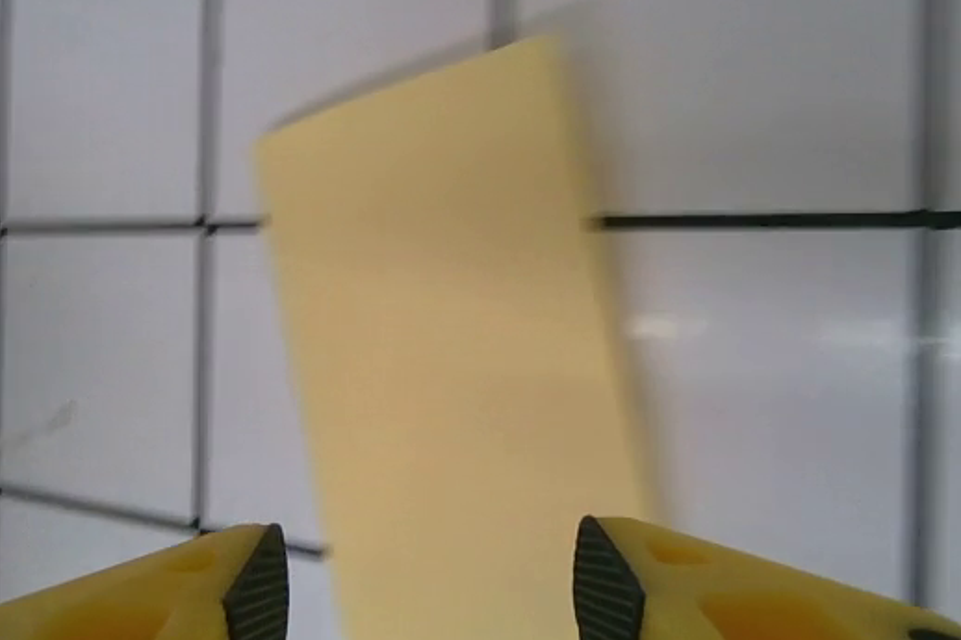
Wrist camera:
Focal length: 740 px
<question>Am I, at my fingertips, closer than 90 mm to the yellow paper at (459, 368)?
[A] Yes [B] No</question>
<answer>B</answer>
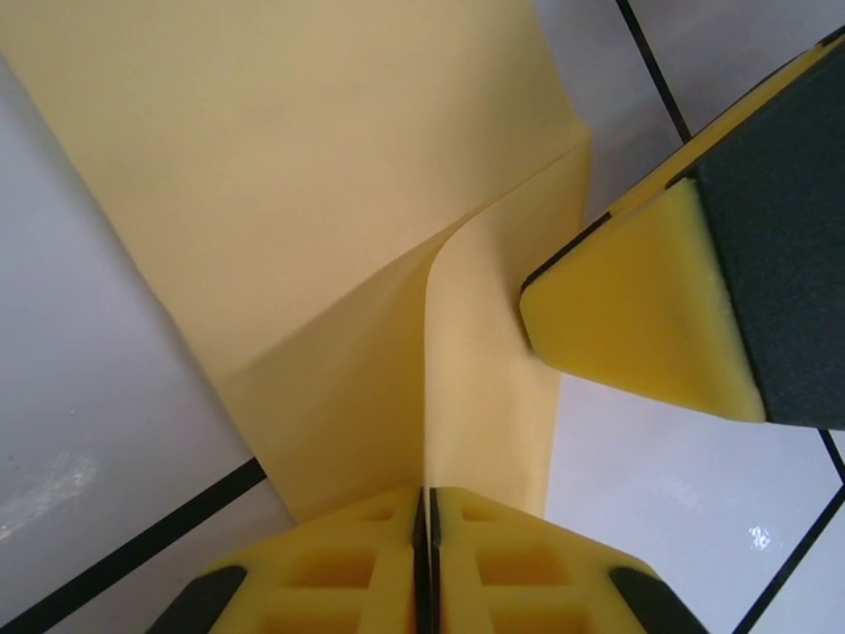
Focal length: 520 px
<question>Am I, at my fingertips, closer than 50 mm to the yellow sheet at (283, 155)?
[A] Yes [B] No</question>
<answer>B</answer>
